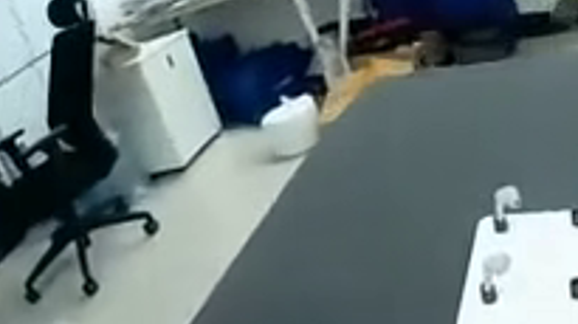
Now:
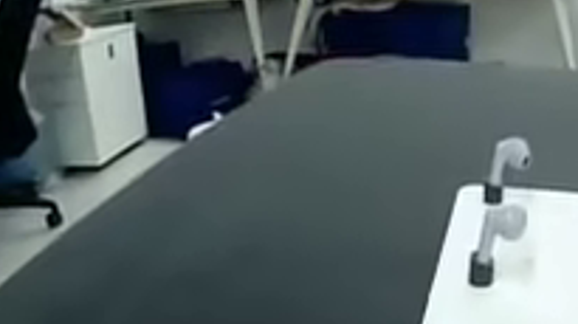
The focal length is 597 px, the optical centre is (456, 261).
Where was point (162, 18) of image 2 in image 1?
[211, 15]
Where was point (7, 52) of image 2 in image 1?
[72, 88]
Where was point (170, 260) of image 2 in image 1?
[293, 309]
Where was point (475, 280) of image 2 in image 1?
[486, 300]
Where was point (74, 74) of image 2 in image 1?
[140, 90]
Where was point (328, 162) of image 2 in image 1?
[386, 204]
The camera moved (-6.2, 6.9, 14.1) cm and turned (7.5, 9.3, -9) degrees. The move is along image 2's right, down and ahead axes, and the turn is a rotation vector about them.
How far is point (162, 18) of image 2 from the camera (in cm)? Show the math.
In image 1: (211, 15)
Lens distortion: too large to triangulate
Estimated depth ~ 288.1 cm
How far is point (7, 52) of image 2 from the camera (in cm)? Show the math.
In image 1: (72, 88)
Lens distortion: too large to triangulate
Estimated depth ~ 163.7 cm
